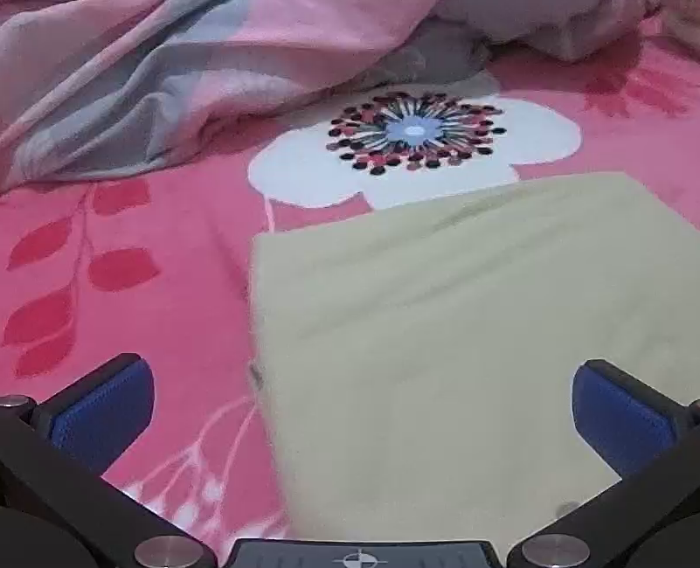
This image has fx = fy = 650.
Input: Can you tell me whether the spot at pixel [300, 391] or the spot at pixel [150, 124] is closer to the camera?
Output: the spot at pixel [300, 391]
Input: which is nearer, the spot at pixel [660, 235] or the spot at pixel [665, 121]
Output: the spot at pixel [660, 235]
Input: In this picture, how far from the camera is the spot at pixel [650, 247]?
Output: 287 millimetres
Input: The spot at pixel [684, 344]: more than 110 millimetres from the lens or not? Answer yes or no.
Output: yes
Input: The spot at pixel [113, 55]: more than 300 millimetres from the lens or not? Answer yes or no.
Output: yes
